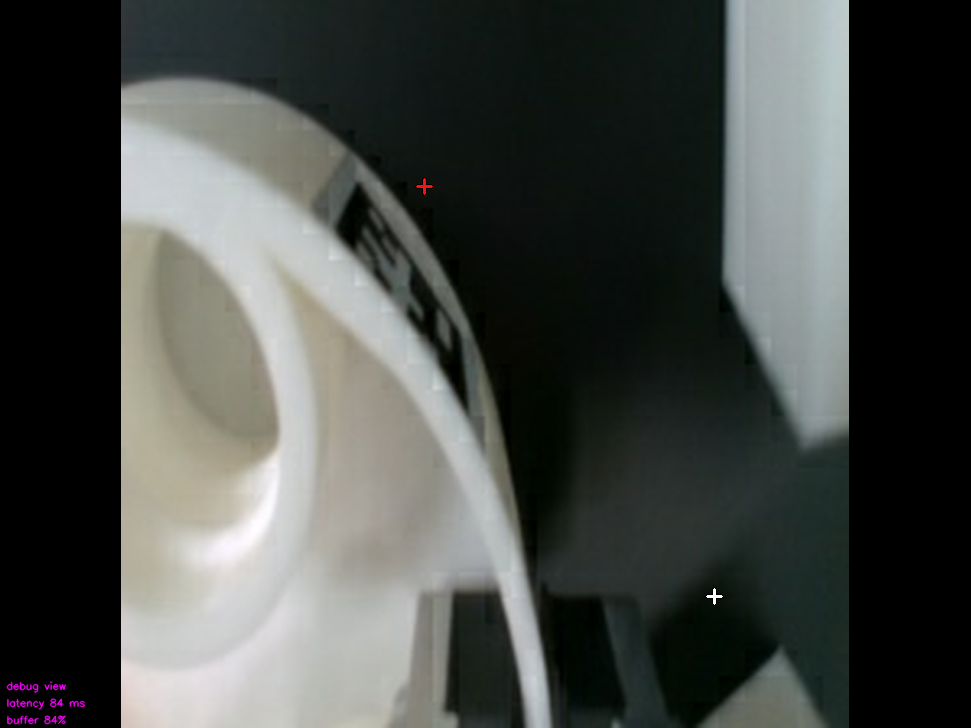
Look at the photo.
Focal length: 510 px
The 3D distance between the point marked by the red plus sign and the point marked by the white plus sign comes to 7.2cm.
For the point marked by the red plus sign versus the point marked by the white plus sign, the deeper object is the point marked by the white plus sign.
